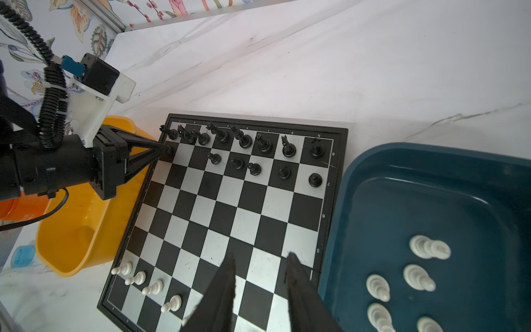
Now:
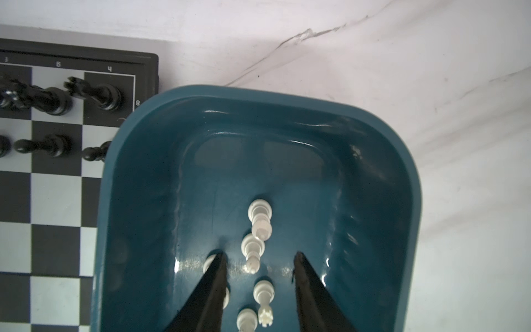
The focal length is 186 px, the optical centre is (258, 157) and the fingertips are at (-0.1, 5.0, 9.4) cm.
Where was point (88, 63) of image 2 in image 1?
[307, 132]
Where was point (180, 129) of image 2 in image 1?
[367, 171]
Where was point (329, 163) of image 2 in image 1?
[497, 214]
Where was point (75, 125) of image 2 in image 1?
[295, 163]
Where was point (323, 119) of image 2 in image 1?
[498, 171]
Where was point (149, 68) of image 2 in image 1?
[343, 136]
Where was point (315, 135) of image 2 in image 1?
[479, 188]
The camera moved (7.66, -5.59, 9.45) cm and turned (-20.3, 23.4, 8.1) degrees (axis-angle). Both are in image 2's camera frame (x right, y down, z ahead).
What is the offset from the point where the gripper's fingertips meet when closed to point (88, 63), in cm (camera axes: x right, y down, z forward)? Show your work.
Match in image 1: (307, 132)
Lens distortion: small
Corrected for the turn = (307, 132) rotated by (20.3, -23.4, -8.1) degrees = (221, 57)
Disparity in x = 221 - 88 = 133 px
Pixels from centre = 221 - 258 = -37 px
Depth = (focal length · move right - pixels from centre · move ahead) / disparity = (186 · 7.66 - (-37) · 9.45) / 133 = (1424.76 - (-349.65)) / 133 = 1774.41 / 133 = 13.3 cm
Right of the camera ≈ -12.2 cm
Down from the camera ≈ -6.3 cm
Offset = (right, down, depth) - fingertips = (-12.2, -6.3, 13.3) - (-0.1, 5.0, 9.4) = (-12.1, -11.3, 3.9) cm
Between the fingers? no
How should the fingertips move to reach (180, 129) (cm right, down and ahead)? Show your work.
Match in image 1: (367, 171)
Lens distortion: small
Corrected for the turn = (367, 171) rotated by (20.3, -23.4, -8.1) degrees = (279, 96)
Disparity in x = 279 - 180 = 99 px
Pixels from centre = 279 - 258 = 21 px
Depth = (focal length · move right - pixels from centre · move ahead) / disparity = (186 · 7.66 - 21 · 9.45) / 99 = (1424.76 - 198.45) / 99 = 1226.31 / 99 = 12.4 cm
Right of the camera ≈ -5.2 cm
Down from the camera ≈ -1.7 cm
Offset = (right, down, depth) - fingertips = (-5.2, -1.7, 12.4) - (-0.1, 5.0, 9.4) = (-5.1, -6.7, 3.0) cm
Between the fingers? no
